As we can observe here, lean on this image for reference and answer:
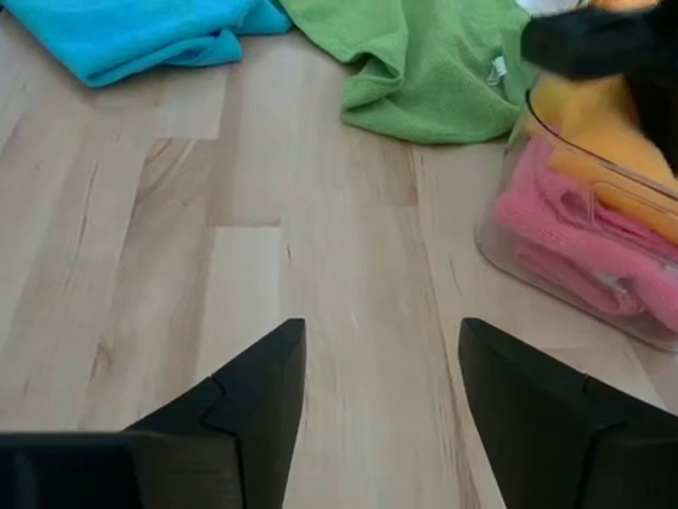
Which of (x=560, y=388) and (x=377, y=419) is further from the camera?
(x=377, y=419)

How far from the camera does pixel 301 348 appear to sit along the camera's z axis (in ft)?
0.304

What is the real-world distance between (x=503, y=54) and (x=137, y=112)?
30.8 centimetres

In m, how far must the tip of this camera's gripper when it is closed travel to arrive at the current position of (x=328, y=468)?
0.138

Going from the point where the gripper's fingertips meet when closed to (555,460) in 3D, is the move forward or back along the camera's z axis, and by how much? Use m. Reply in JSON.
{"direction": "back", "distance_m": 0.041}

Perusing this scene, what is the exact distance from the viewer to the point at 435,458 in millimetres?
226

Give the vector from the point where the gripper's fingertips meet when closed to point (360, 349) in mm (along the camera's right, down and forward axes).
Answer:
(0, 33, 144)

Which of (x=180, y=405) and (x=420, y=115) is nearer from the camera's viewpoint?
(x=180, y=405)

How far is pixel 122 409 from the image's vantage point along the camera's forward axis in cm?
22.3

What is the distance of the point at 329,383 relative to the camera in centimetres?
24.1

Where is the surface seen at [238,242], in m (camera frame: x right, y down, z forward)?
(-0.062, -0.007, 0.285)

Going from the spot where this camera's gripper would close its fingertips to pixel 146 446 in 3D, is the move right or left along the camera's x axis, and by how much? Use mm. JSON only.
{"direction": "left", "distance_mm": 27}

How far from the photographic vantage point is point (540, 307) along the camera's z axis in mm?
281

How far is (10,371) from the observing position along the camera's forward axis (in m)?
0.228

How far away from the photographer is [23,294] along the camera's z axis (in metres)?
0.251

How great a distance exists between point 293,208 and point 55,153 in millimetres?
166

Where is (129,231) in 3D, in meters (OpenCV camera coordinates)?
(-0.128, -0.014, 0.282)

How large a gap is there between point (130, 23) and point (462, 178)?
0.928 feet

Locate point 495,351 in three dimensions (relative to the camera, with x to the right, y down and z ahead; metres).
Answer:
(0.030, 0.018, 0.086)

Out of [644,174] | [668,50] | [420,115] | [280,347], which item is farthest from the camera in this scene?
[420,115]

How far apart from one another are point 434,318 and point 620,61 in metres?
0.157

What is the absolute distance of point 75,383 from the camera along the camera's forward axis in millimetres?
227

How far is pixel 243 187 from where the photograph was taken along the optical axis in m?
0.311

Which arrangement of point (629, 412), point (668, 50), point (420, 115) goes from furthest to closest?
point (420, 115)
point (668, 50)
point (629, 412)

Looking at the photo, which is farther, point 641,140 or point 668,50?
point 641,140

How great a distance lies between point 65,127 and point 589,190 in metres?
0.341

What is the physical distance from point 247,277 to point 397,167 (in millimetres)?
141
